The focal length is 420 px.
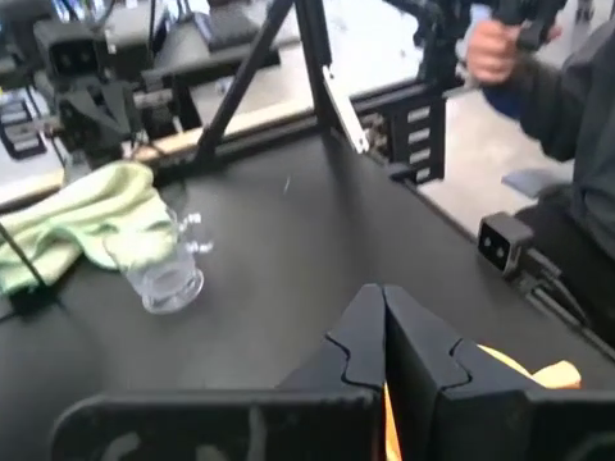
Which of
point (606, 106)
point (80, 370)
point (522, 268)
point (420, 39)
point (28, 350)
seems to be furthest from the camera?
point (420, 39)

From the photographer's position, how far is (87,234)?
21.97 inches

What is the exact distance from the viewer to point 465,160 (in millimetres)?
2167

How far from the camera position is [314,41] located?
25.32 inches

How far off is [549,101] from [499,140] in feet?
5.766

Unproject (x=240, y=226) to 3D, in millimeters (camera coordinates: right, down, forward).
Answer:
(-84, -6, 541)

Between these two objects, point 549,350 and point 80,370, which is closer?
point 549,350

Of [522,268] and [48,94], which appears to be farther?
[48,94]

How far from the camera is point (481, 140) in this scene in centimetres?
230.8

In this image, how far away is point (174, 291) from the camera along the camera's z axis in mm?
441

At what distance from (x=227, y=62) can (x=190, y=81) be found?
0.099 m

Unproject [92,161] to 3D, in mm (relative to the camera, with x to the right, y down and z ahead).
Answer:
(-327, -105, 666)

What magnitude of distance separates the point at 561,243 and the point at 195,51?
0.937 m

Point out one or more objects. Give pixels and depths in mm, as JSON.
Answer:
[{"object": "orange mug", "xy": [560, 375], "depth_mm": 218}]

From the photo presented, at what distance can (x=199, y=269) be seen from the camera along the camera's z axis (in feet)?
1.605

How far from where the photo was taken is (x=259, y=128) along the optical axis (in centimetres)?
74.1

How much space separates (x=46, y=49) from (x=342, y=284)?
0.370m

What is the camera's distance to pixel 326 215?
0.523 metres
